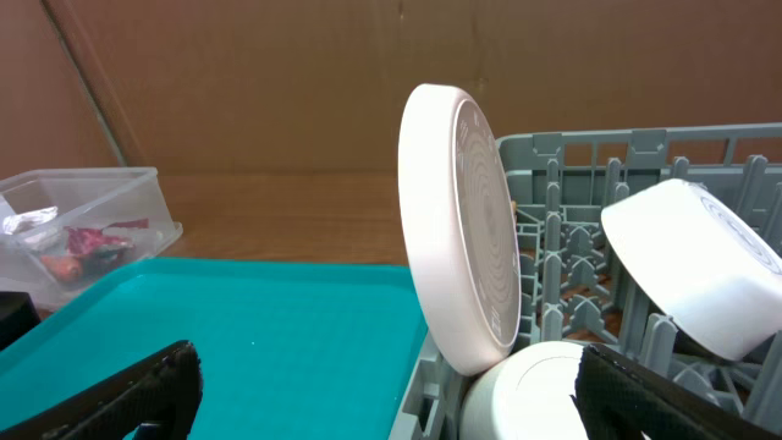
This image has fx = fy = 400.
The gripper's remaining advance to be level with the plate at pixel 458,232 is 93 millimetres.
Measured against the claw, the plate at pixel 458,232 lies right.
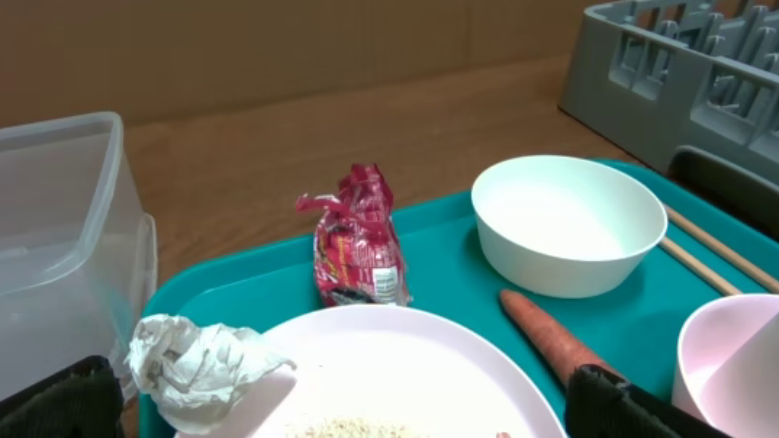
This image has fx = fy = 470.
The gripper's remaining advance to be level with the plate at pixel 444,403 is 107 millimetres.
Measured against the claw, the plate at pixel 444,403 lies right.
